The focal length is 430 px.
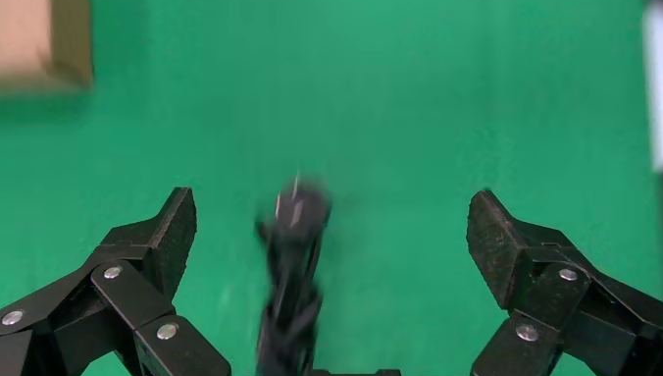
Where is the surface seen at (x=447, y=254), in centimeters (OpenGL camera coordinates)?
(7.9, -4.6, -29.8)

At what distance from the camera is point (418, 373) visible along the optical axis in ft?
0.982

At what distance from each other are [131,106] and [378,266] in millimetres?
206

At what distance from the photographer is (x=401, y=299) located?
29.8 cm

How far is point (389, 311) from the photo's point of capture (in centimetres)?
29.8

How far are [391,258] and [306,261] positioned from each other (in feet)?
0.197

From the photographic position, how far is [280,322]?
0.279 metres

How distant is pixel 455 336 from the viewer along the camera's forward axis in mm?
299

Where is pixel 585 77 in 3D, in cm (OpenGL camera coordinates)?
(17.3, 7.6, -29.9)

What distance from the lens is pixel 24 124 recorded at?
11.43 inches

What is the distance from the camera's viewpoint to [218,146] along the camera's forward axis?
29.4 centimetres

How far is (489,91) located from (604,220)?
117 millimetres

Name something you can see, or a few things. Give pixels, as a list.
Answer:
- black bundled power cord (291, 283)

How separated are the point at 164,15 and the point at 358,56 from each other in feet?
0.461

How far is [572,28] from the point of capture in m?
0.298
